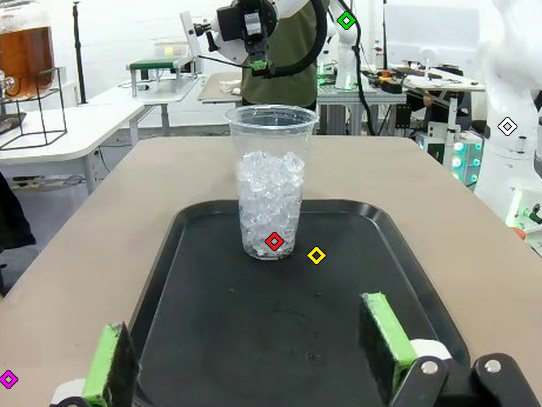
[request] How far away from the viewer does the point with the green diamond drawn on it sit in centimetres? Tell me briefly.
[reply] Roughly 215.3 centimeters from the viewpoint.
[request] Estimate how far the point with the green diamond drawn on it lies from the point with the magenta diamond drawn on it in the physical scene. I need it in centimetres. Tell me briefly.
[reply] About 228.2 centimeters.
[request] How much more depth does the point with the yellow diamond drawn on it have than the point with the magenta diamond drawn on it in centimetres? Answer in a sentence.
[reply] My estimate is 18.4 centimeters.
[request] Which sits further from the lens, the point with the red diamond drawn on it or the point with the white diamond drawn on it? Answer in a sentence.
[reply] Probably the point with the white diamond drawn on it.
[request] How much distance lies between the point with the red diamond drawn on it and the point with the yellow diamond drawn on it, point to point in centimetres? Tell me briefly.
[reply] Close to 5.3 centimeters.
